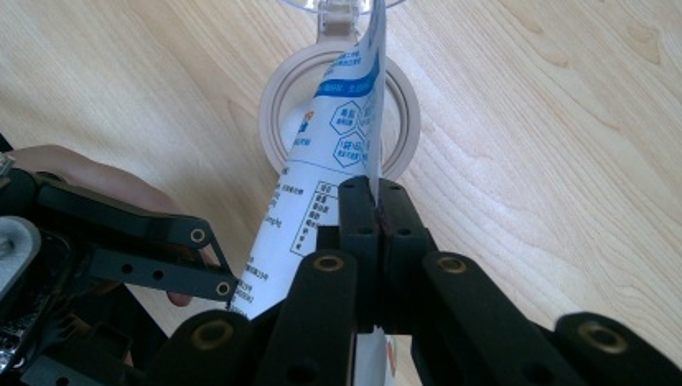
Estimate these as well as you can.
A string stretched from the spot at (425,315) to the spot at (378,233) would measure 0.8 inches.
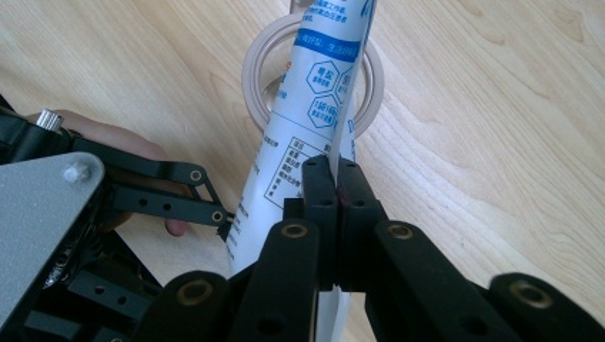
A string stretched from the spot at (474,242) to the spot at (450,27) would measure 7.6 inches.
